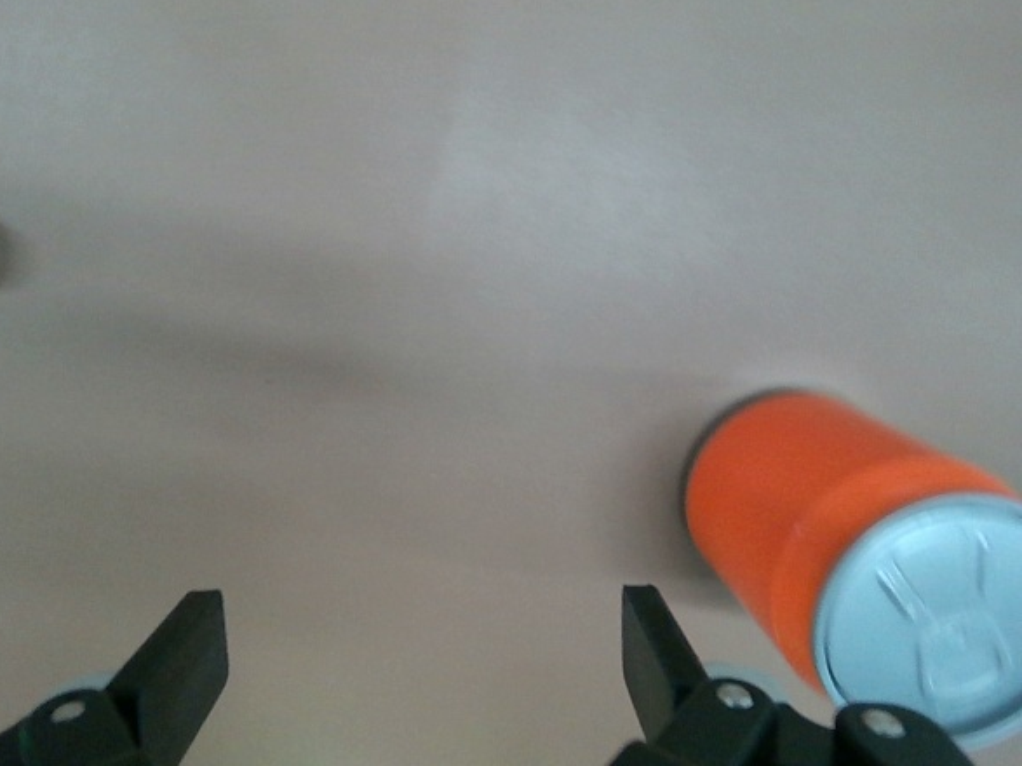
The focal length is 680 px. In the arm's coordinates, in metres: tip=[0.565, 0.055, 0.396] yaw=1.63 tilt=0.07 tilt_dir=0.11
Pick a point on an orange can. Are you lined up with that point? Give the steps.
Orange can: pixel (866, 544)
Spot straight below the gripper: (449, 334)
Gap right in the picture ~ 0.237 m
Gap up in the picture ~ -0.090 m
Picture right, in the arm's axes = (cos(yaw), sin(yaw)) = (cos(1.63), sin(1.63)) = (-0.059, 0.998)
Picture up, in the arm's axes = (-sin(yaw), cos(yaw)) = (-0.998, -0.059)
Move = gap right * picture right + gap up * picture up = 0.237 * (-0.059, 0.998) + (-0.090) * (-0.998, -0.059) = (0.076, 0.242) m
New position = tip + move = (0.565, 0.055) + (0.076, 0.242) = (0.641, 0.297) m
Distance to move = sqrt(0.076**2 + 0.242**2) = 0.254 m
Lined up (within 0.02 m)? 0.254 >= 0.02, so no
